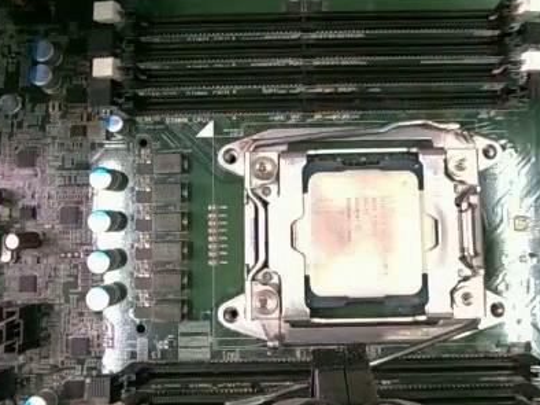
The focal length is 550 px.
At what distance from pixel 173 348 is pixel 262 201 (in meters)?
0.060

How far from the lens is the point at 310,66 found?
0.635 feet

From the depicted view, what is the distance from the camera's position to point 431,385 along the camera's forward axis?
188 mm

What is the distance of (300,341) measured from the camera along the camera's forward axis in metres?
0.193

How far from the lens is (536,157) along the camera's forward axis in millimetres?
191

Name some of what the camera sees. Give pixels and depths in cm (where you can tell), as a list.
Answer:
- thin wire lever (405, 122)
- thin silver windowed cpu cover (261, 236): 19.2 cm
- flat silver-grey square cpu (367, 234): 18.6 cm

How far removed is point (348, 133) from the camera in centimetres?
19.3

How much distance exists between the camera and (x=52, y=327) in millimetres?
201

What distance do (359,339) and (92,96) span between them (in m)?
0.123

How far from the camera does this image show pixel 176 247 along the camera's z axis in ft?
0.628

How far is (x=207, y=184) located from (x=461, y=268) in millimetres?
94

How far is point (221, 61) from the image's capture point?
19.9 centimetres

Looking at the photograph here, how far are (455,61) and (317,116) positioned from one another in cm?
5.5

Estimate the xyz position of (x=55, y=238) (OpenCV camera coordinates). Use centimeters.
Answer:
(-7.6, 1.2, 20.2)

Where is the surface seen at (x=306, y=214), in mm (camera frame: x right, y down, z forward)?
(13, 4, 190)
